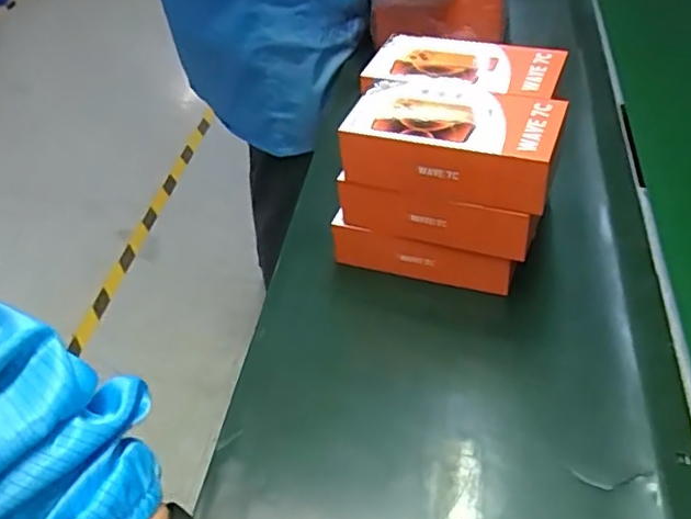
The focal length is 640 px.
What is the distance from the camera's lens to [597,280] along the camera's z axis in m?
0.608

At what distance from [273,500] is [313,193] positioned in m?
0.695

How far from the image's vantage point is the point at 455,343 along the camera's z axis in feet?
1.984

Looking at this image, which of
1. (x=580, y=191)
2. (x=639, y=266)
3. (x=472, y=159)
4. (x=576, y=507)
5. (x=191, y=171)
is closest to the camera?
(x=576, y=507)

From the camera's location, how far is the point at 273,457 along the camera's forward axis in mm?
522

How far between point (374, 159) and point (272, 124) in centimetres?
57.9

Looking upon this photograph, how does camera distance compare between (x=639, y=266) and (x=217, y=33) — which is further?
(x=217, y=33)

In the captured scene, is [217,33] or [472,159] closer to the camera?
[472,159]

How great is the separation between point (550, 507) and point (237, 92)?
87.7 centimetres

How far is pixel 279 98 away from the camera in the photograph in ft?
3.530

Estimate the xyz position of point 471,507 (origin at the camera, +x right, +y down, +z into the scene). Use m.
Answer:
(0.096, 0.189, 0.473)

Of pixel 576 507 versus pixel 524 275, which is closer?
pixel 576 507

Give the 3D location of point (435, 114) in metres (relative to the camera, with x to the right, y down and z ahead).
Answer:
(0.082, -0.130, 0.582)

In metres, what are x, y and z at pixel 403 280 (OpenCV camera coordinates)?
(0.061, 0.022, 0.673)

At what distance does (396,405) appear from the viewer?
56.0 centimetres

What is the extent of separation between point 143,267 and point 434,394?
1.451 meters

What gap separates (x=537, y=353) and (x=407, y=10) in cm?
57.3

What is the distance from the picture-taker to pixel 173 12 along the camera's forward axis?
112.4 cm

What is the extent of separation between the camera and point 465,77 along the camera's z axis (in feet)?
2.033

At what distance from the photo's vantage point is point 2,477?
0.286m

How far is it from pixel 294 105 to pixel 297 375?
1.966ft

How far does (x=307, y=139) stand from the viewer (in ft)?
3.583

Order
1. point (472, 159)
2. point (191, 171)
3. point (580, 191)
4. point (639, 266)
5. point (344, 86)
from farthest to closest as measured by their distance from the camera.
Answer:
1. point (191, 171)
2. point (344, 86)
3. point (580, 191)
4. point (639, 266)
5. point (472, 159)
